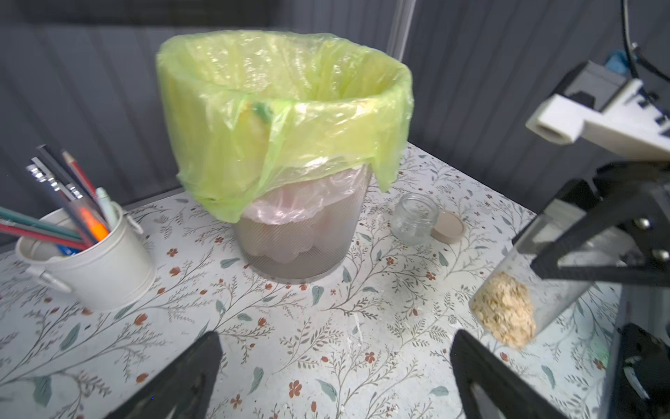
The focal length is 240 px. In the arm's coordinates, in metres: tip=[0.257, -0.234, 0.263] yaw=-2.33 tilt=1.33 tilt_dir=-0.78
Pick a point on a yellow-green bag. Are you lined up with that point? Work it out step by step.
Yellow-green bag: at (286, 145)
Spot straight below the gripper: below the picture
Gap right in the picture ~ -0.039 m
Gap up in the picture ~ 0.133 m
Picture right, in the arm's axes = (cos(yaw), sin(yaw)) = (cos(-2.33), sin(-2.33)) = (-0.688, -0.725)
Picture up, in the arm's axes = (-sin(yaw), cos(yaw)) = (0.725, -0.688)
Move = gap right * picture right + gap up * picture up = -0.039 * (-0.688, -0.725) + 0.133 * (0.725, -0.688) = (0.123, -0.063) m
New position = tip + move = (0.257, -0.234) + (0.123, -0.063) = (0.380, -0.297) m
Length of the move = sqrt(0.123**2 + (-0.063)**2) = 0.138 m
Lined up (within 0.02 m)? 0.138 >= 0.02, so no
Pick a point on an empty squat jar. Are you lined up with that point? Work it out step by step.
Empty squat jar: at (415, 219)
Spot straight below the gripper: below the picture
Gap right in the picture ~ 0.165 m
Gap up in the picture ~ 0.276 m
Picture right, in the arm's axes = (cos(yaw), sin(yaw)) = (cos(-2.33), sin(-2.33)) = (-0.688, -0.725)
Picture up, in the arm's axes = (-sin(yaw), cos(yaw)) = (0.725, -0.688)
Move = gap right * picture right + gap up * picture up = 0.165 * (-0.688, -0.725) + 0.276 * (0.725, -0.688) = (0.087, -0.310) m
New position = tip + move = (0.257, -0.234) + (0.087, -0.310) = (0.344, -0.544) m
Length of the move = sqrt(0.087**2 + (-0.310)**2) = 0.322 m
Lined up (within 0.02 m)? 0.322 >= 0.02, so no
